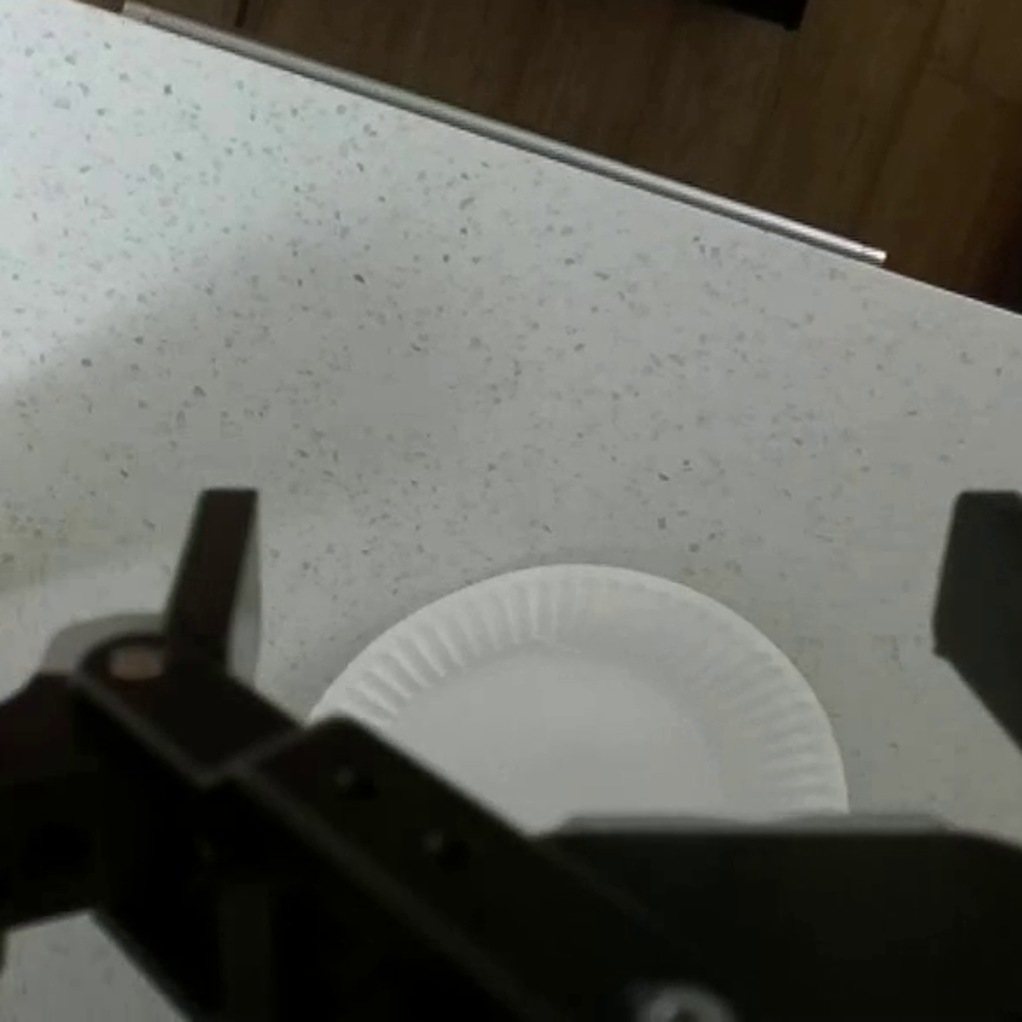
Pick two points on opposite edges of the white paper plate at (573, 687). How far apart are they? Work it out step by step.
True size ≈ 18.4 cm
Opposite edges: (315, 710), (805, 684)
Size in the image = √((805 - 315)² + (710 - 684)²) = 491 px
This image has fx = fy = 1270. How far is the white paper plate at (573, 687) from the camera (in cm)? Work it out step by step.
Depth = focal length × true size / size in the image = 1270 × 18.4 / 491 = 47.6 cm
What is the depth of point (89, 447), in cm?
44.8
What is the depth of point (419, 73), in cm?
130.3
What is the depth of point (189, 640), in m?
0.12
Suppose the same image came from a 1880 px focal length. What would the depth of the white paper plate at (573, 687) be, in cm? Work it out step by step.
Depth = focal length × true size / size in the image = 1880 × 18.4 / 491 = 70.5 cm
